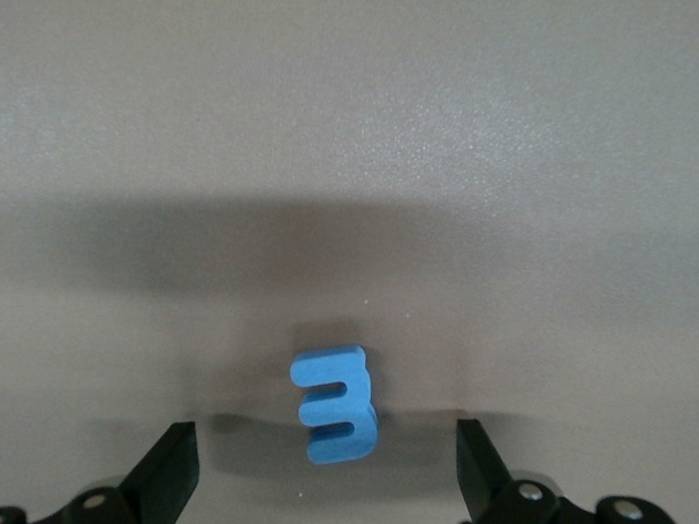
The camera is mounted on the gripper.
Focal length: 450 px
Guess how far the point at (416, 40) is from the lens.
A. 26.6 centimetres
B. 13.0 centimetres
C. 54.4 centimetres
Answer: B. 13.0 centimetres
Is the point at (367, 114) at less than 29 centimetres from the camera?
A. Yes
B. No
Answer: A. Yes
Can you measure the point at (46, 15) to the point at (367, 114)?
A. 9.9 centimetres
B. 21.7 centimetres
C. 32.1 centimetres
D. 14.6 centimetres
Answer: A. 9.9 centimetres
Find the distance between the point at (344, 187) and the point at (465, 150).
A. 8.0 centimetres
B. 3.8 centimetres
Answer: B. 3.8 centimetres
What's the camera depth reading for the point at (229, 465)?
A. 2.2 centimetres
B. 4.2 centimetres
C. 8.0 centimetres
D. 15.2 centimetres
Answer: D. 15.2 centimetres
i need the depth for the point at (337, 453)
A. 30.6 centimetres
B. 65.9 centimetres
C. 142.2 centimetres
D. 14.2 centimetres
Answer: D. 14.2 centimetres
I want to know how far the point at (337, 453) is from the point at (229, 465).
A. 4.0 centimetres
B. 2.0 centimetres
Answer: A. 4.0 centimetres
